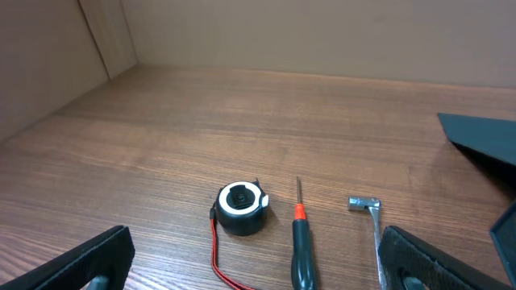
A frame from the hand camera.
Reading the picture downward from its upper edge, which comes last, the round black tape reel at 243,200 or the screwdriver at 303,275?
the screwdriver
If you crop this photo from the top edge downward, is the round black tape reel at 243,200 the last of the two to be cut away, compared with the screwdriver at 303,275?
no
